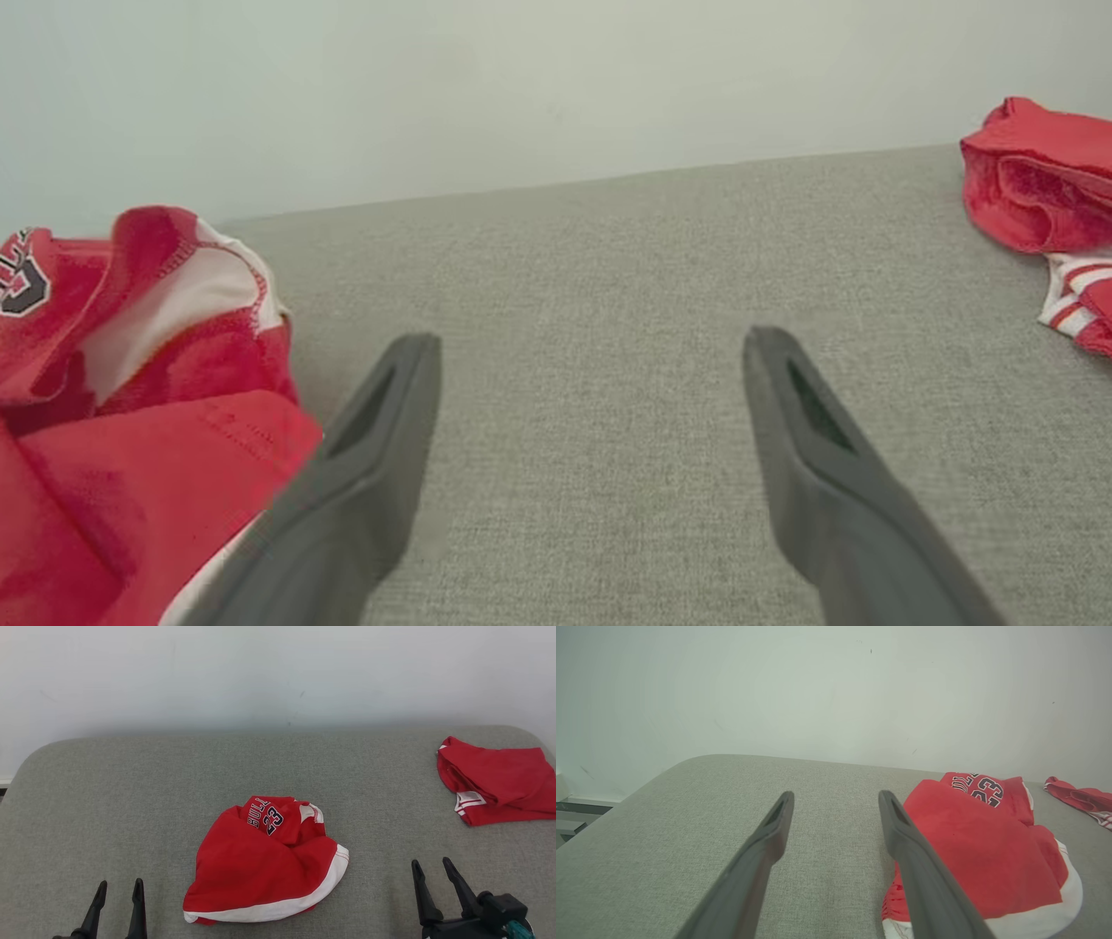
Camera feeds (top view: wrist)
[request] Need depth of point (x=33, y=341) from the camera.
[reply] 0.240 metres.
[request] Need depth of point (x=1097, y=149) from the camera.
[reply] 0.297 metres.
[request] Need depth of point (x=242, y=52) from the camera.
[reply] 0.643 metres.
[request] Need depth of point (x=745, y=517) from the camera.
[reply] 0.214 metres.
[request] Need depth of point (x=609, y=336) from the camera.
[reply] 0.299 metres.
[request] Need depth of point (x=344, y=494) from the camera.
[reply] 0.083 metres.
